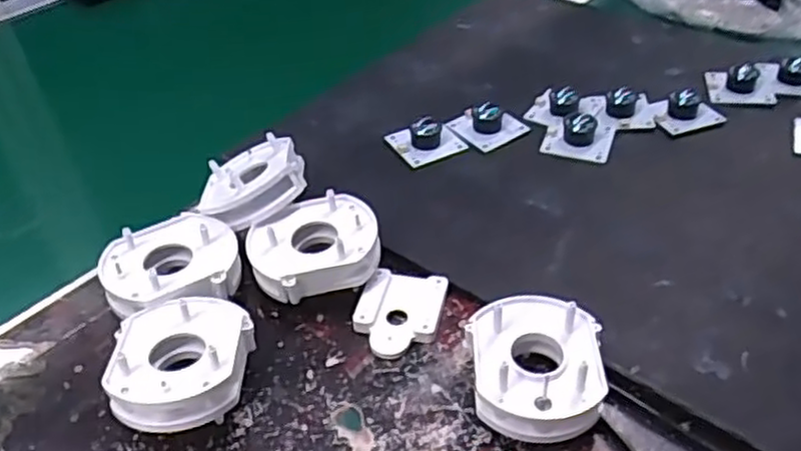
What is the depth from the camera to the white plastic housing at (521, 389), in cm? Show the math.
Edge pixels: (537, 295), (537, 443)
Actual size across the line of sight: about 6.9 cm
Size in pixels = 443 - 295 = 148 px
Focal length: about 720 px
Distance = focal length * actual size / size in pixels = 720 * 6.9 / 148 = 33.6 cm
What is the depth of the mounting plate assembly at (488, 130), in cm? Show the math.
Edge pixels: (445, 124), (530, 129)
Actual size across the line of sight: about 6.0 cm
Size in pixels = sqrt((530 - 445)^2 + (129 - 124)^2) = 85 px
Distance = focal length * actual size / size in pixels = 720 * 6.0 / 85 = 50.8 cm
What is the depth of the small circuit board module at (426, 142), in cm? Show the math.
Edge pixels: (384, 137), (468, 147)
Actual size across the line of sight: about 5.8 cm
Size in pixels = sqrt((468 - 384)^2 + (147 - 137)^2) = 85 px
Distance = focal length * actual size / size in pixels = 720 * 5.8 / 85 = 49.1 cm
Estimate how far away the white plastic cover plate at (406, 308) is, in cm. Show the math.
Edge pixels: (353, 313), (441, 313)
Actual size across the line of sight: about 4.7 cm
Size in pixels = 441 - 353 = 88 px
Distance = focal length * actual size / size in pixels = 720 * 4.7 / 88 = 38.5 cm
